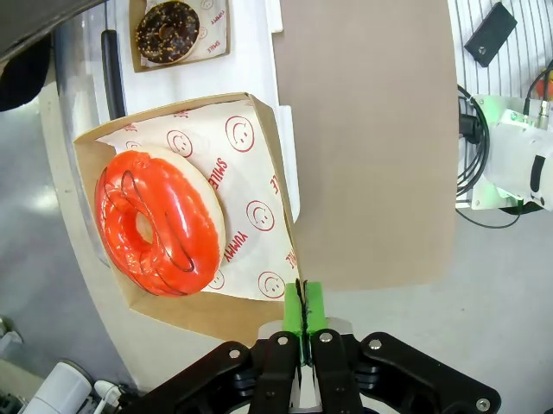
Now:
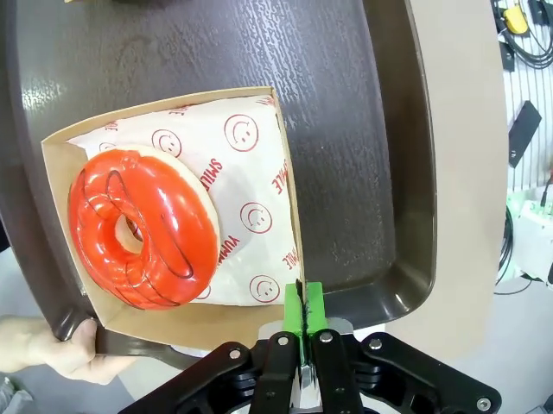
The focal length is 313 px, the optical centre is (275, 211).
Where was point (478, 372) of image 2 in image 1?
[472, 365]
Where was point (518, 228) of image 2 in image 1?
[495, 135]
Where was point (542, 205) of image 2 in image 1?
[525, 114]
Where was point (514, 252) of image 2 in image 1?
[491, 162]
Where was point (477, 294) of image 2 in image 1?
[432, 182]
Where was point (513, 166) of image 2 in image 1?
[484, 66]
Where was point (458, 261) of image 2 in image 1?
[398, 125]
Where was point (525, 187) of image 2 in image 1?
[505, 95]
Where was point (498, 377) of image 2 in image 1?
[495, 376]
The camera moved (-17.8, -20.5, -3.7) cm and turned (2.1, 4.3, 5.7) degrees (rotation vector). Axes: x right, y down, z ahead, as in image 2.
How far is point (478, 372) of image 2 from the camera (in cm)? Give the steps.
Match in image 1: (472, 365)
Lens distortion: too large to triangulate
Estimated depth ≈ 172.4 cm
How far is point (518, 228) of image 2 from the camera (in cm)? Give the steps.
Match in image 1: (495, 135)
Lens distortion: too large to triangulate
Estimated depth ≈ 55.3 cm
